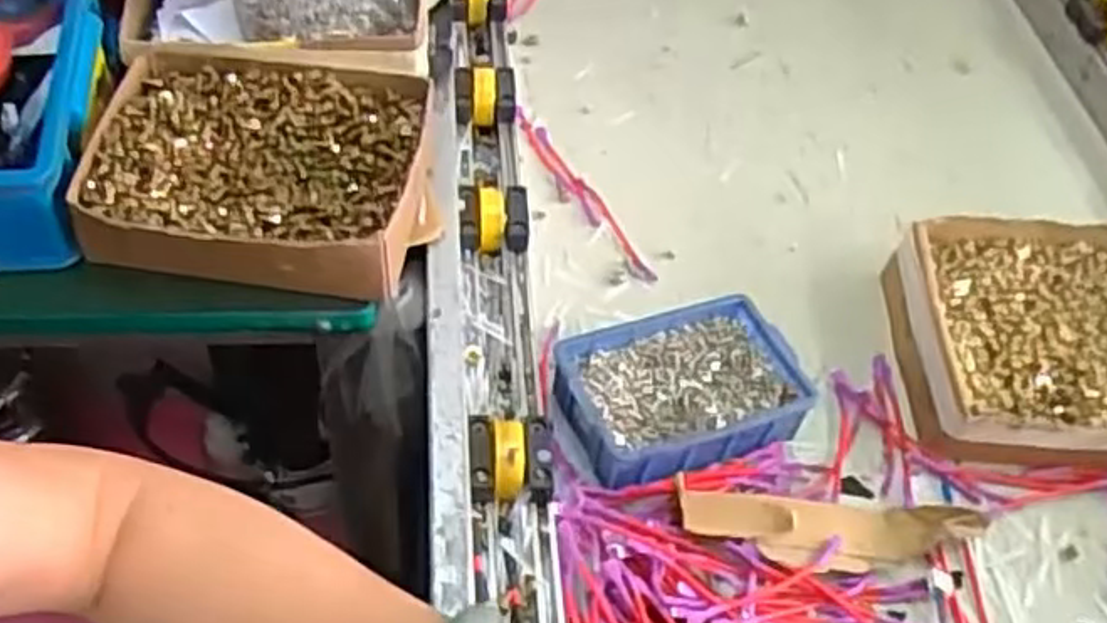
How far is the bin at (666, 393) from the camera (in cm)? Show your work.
Opposite edges: (563, 424), (796, 356)
True size: about 15.9 cm
Size in pixels = sqrt((796 - 563)^2 + (424 - 356)^2) = 243 px
Focal length: about 1040 px
Distance from the camera = focal length * true size / size in pixels = 1040 * 15.9 / 243 = 68.0 cm
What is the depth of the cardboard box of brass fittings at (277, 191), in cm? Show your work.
Opposite edges: (70, 184), (440, 224)
True size: about 24.9 cm
Size in pixels = sqrt((440 - 70)^2 + (224 - 184)^2) = 372 px
Distance from the camera = focal length * true size / size in pixels = 1040 * 24.9 / 372 = 69.6 cm
